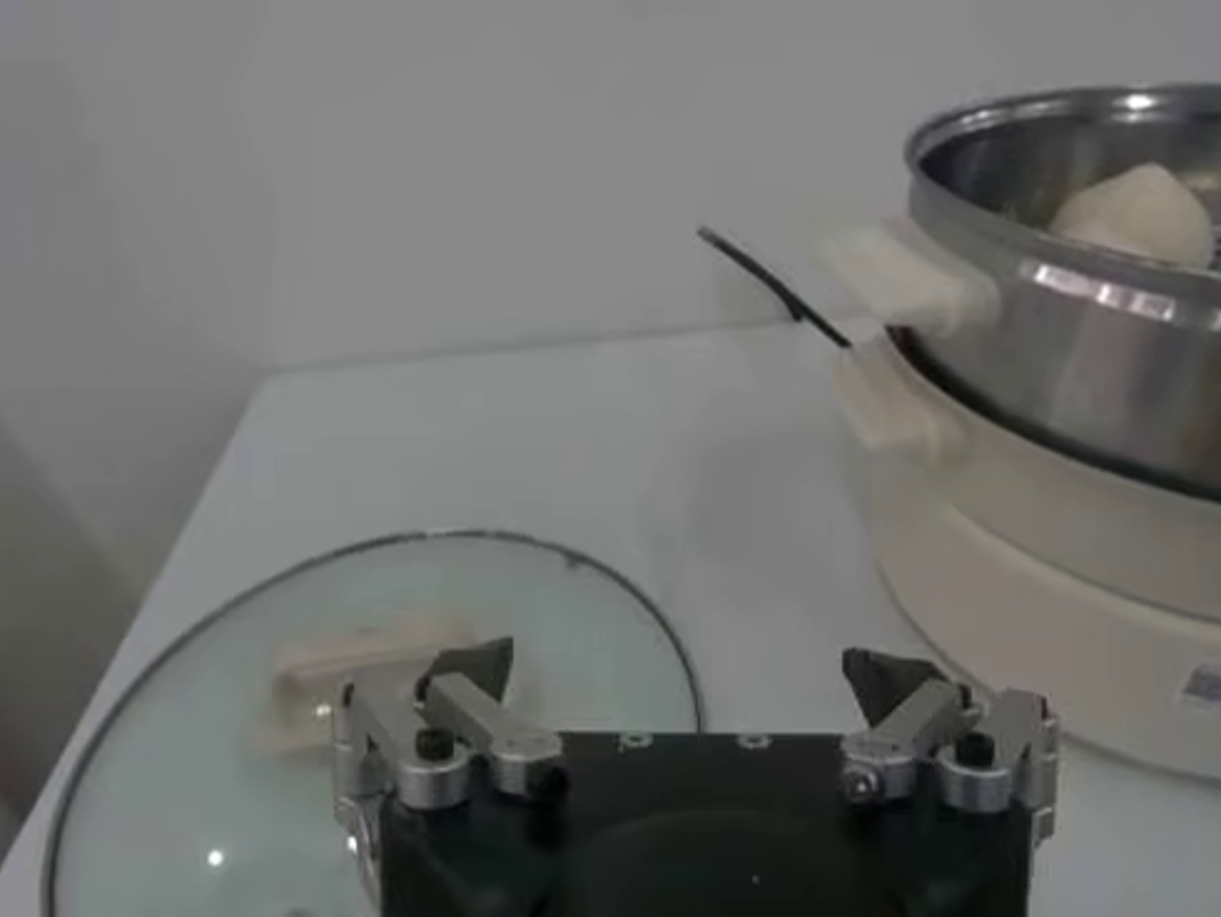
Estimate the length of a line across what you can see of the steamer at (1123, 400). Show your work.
Real size ≈ 33.3 cm
Edge pixels: (1123, 88), (1123, 756)
Size in the image = 756 - 88 = 668 px
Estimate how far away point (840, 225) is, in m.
0.68
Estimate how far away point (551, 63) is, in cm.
58.7
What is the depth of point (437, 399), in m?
0.64
